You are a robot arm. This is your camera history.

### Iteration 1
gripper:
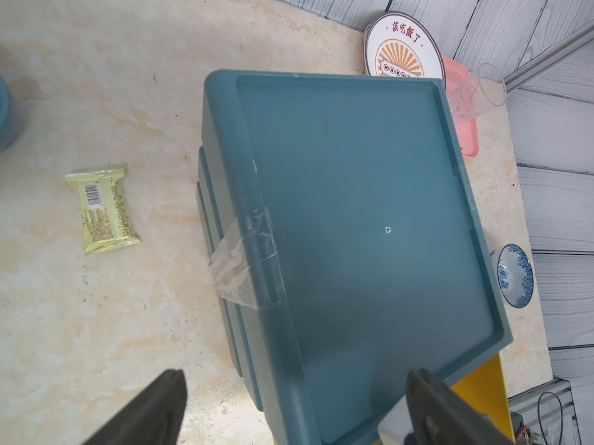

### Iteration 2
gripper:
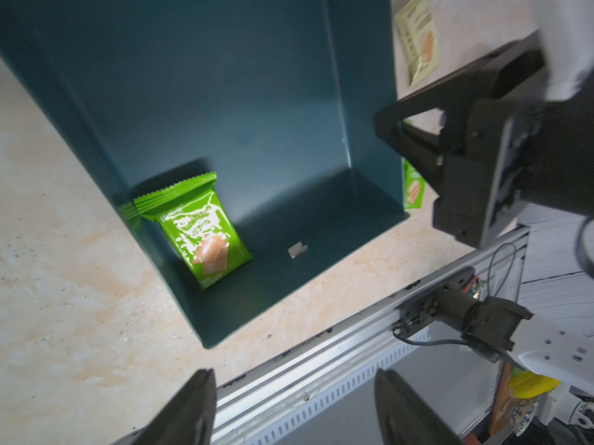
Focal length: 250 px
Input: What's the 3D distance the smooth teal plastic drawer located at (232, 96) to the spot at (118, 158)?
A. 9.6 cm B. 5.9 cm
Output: A. 9.6 cm
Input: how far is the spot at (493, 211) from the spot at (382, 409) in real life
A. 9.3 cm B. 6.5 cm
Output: A. 9.3 cm
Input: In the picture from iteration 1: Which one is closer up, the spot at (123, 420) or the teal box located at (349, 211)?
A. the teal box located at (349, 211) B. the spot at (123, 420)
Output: B. the spot at (123, 420)
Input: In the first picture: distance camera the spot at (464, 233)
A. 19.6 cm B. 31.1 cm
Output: A. 19.6 cm
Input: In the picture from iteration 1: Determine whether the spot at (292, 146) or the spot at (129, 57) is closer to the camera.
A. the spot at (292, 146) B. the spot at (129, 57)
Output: A. the spot at (292, 146)
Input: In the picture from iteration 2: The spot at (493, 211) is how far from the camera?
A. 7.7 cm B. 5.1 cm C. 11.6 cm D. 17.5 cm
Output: C. 11.6 cm
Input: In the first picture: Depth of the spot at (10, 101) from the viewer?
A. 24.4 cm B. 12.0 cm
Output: A. 24.4 cm
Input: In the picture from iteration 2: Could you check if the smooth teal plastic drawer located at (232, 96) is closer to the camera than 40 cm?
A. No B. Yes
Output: B. Yes
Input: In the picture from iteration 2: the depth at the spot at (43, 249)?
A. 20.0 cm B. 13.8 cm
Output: A. 20.0 cm
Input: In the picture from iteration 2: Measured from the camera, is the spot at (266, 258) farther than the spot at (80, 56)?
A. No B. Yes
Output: B. Yes
